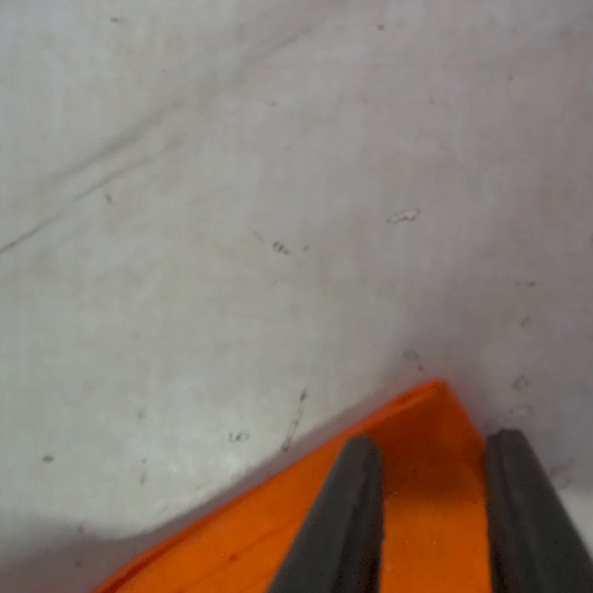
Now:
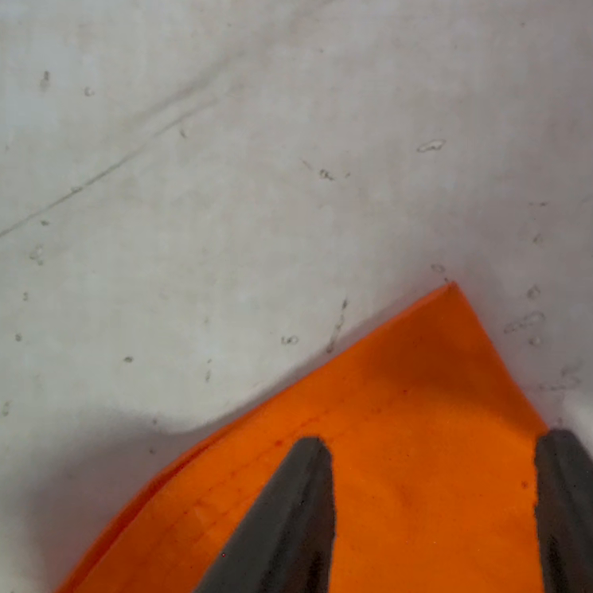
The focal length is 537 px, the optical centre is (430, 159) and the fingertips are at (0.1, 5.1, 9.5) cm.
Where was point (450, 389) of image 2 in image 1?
[431, 494]
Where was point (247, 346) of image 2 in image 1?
[190, 444]
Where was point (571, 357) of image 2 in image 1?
[561, 455]
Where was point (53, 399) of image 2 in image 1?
out of view
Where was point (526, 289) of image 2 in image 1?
[511, 379]
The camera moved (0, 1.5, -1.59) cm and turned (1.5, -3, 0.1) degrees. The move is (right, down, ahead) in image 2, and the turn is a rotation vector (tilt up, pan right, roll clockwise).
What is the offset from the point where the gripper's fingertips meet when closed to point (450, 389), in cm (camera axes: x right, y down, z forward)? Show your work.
Same point in image 1: (431, 494)
Lens distortion: small
Corrected for the turn = (431, 494) rotated by (-1.5, 3, -0.1) degrees = (460, 514)
Shift in y = 514 - 389 = 125 px
Pixels from centre = 514 - 159 = 355 px
Depth = (focal length * move down - pixels from centre * move ahead) / shift = (537 * 1.5 - 355 * (-1.59)) / 125 = (805.5 - (-564.45)) / 125 = 1369.95 / 125 = 11.0 cm
Right of the camera ~ 0.4 cm
Down from the camera ~ 4.4 cm
Offset = (right, down, depth) - fingertips = (0.4, 4.4, 11.0) - (0.1, 5.1, 9.5) = (0.3, -0.7, 1.5) cm
Is that point where the fingertips would close? no
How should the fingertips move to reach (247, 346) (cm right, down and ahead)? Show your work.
Same point in image 1: (190, 444)
Lens distortion: small
Corrected for the turn = (190, 444) rotated by (-1.5, 3, -0.1) degrees = (220, 456)
Shift in y = 456 - 346 = 110 px
Pixels from centre = 456 - 159 = 297 px
Depth = (focal length * move down - pixels from centre * move ahead) / shift = (537 * 1.5 - 297 * (-1.59)) / 110 = (805.5 - (-472.23)) / 110 = 1277.73 / 110 = 11.6 cm
Right of the camera ~ -3.9 cm
Down from the camera ~ 3.8 cm
Offset = (right, down, depth) - fingertips = (-3.9, 3.8, 11.6) - (0.1, 5.1, 9.5) = (-4.0, -1.3, 2.1) cm
Is that point where the fingertips would close? no
